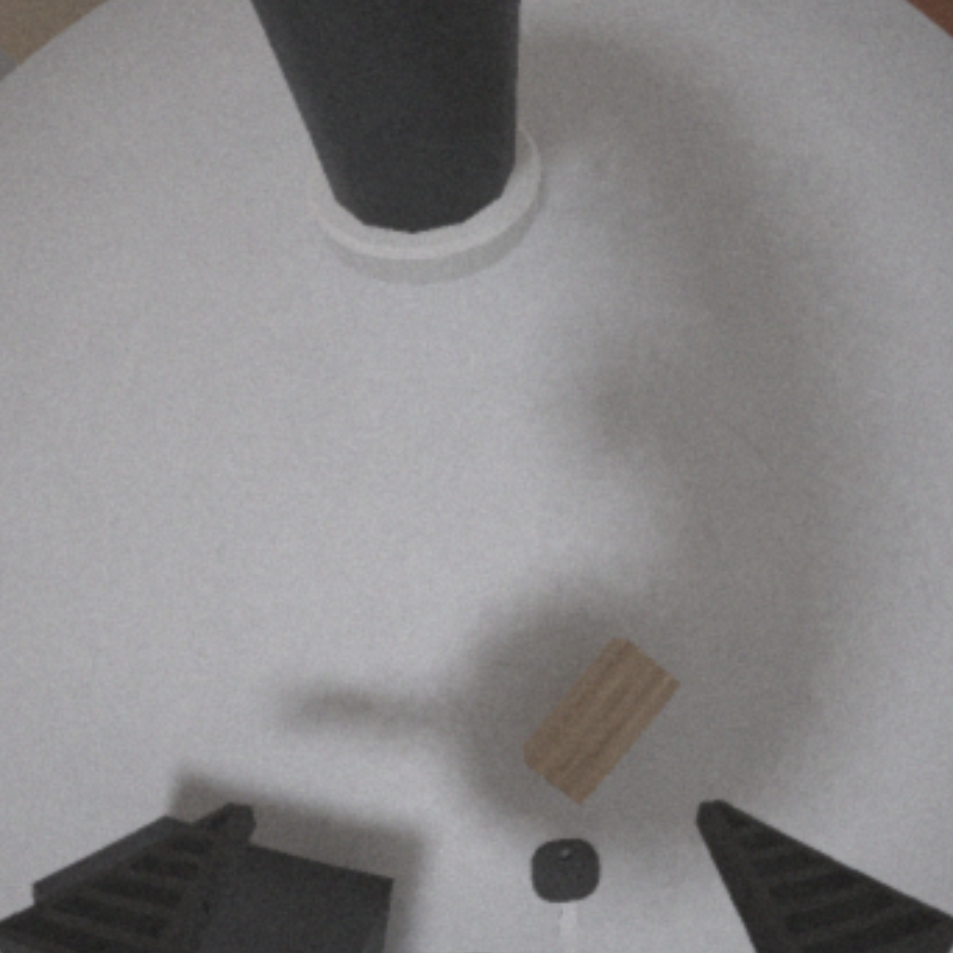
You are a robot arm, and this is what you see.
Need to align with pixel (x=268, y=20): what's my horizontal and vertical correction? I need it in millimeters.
Left 50 millimetres, up 184 millimetres.
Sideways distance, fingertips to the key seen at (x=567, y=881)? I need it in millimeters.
Right 30 millimetres.
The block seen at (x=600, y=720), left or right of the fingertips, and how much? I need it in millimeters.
Right 34 millimetres.
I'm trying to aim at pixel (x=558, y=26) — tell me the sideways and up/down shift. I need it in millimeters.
Right 44 millimetres, up 290 millimetres.
